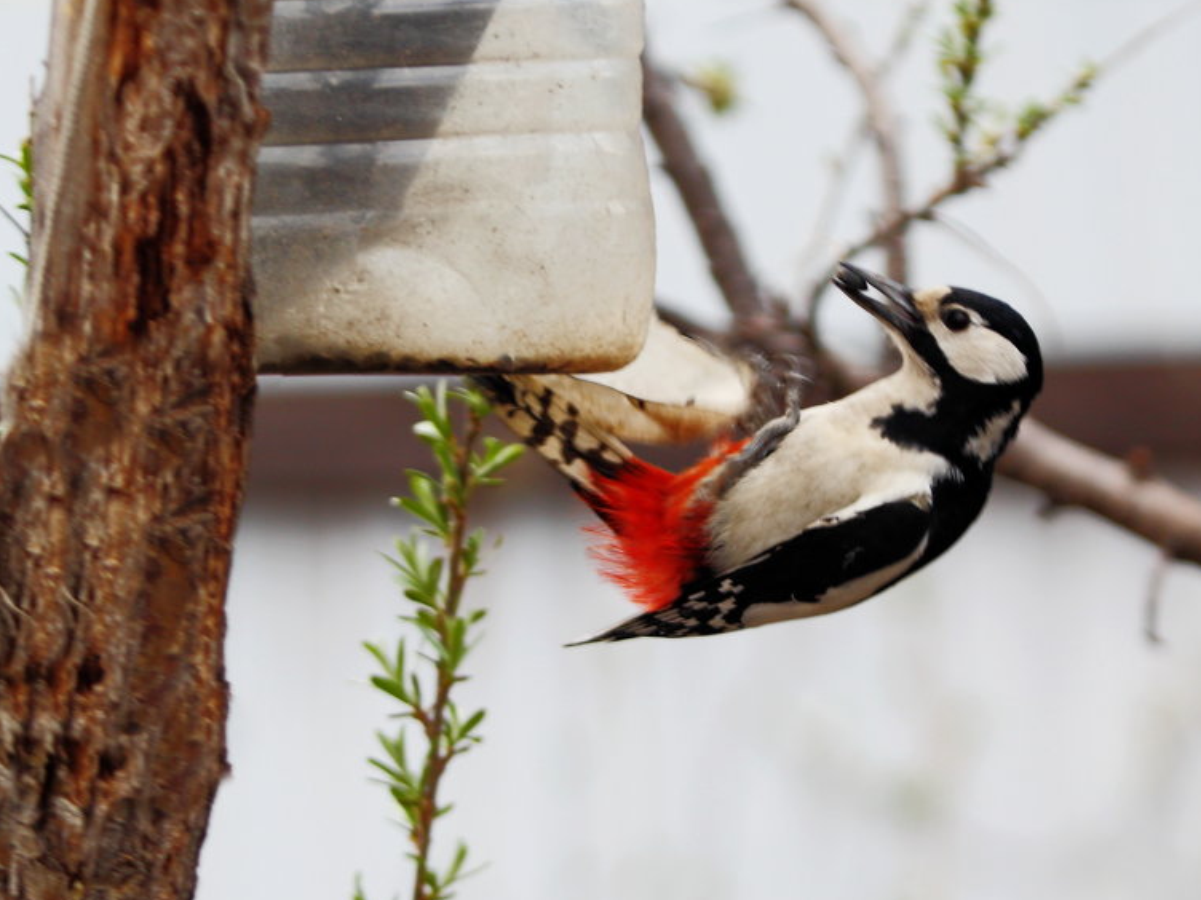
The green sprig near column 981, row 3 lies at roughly 91 centimetres from the camera.
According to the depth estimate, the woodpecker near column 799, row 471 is 96 centimetres from the camera.
